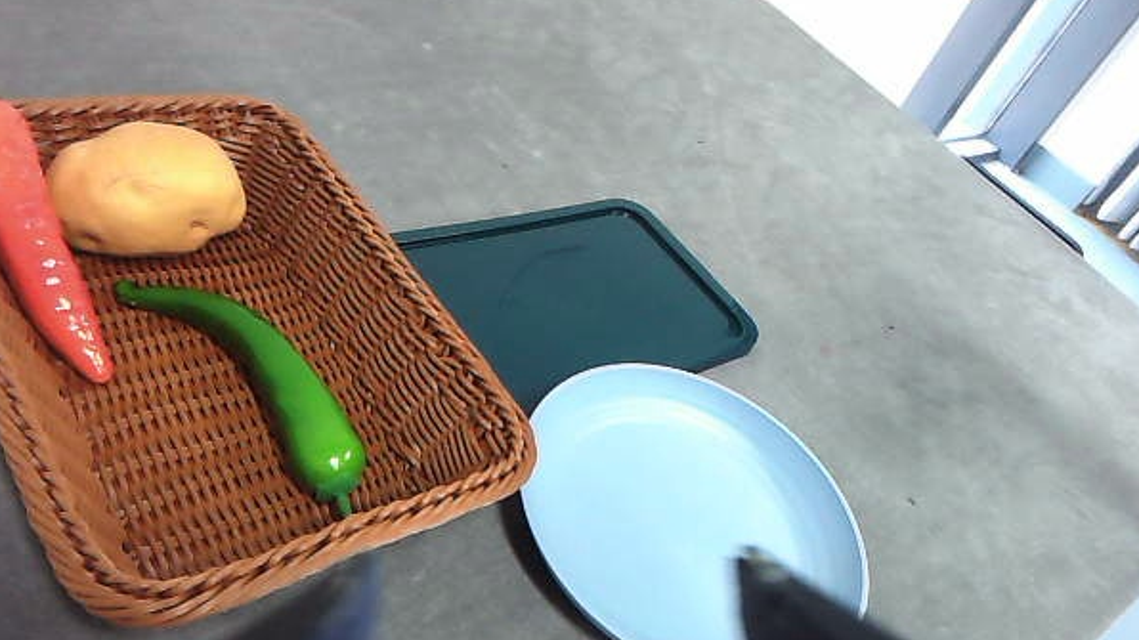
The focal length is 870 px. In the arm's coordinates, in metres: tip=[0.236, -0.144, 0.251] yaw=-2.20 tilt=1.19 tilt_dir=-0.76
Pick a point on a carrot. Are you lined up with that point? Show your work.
Carrot: at (20, 220)
Going straight down, the gripper lands: below the image
Error right in the image: about -0.192 m
Error up in the image: about 0.249 m
Image right, in the arm's axes = (cos(yaw), sin(yaw)) = (cos(-2.20), sin(-2.20)) = (-0.589, -0.808)
Image up, in the arm's axes = (-sin(yaw), cos(yaw)) = (0.808, -0.589)
Move = error right * image right + error up * image up = -0.192 * (-0.589, -0.808) + 0.249 * (0.808, -0.589) = (0.314, 0.008) m
New position = tip + move = (0.236, -0.144) + (0.314, 0.008) = (0.550, -0.136) m
Length of the move = sqrt(0.314^2 + 0.008^2) = 0.314 m
Lined up (within 0.02 m)? 0.314 >= 0.02, so no
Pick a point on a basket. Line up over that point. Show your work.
Basket: at (434, 455)
Going straight down, the gripper lands: below the image
Error right in the image: about 0.004 m
Error up in the image: about 0.206 m
Image right, in the arm's axes = (cos(yaw), sin(yaw)) = (cos(-2.20), sin(-2.20)) = (-0.589, -0.808)
Image up, in the arm's axes = (-sin(yaw), cos(yaw)) = (0.808, -0.589)
Move = error right * image right + error up * image up = 0.004 * (-0.589, -0.808) + 0.206 * (0.808, -0.589) = (0.164, -0.125) m
New position = tip + move = (0.236, -0.144) + (0.164, -0.125) = (0.400, -0.269) m
Length of the move = sqrt(0.164^2 + (-0.125)^2) = 0.206 m
Lined up before moving (within 0.02 m)? 0.206 >= 0.02, so no
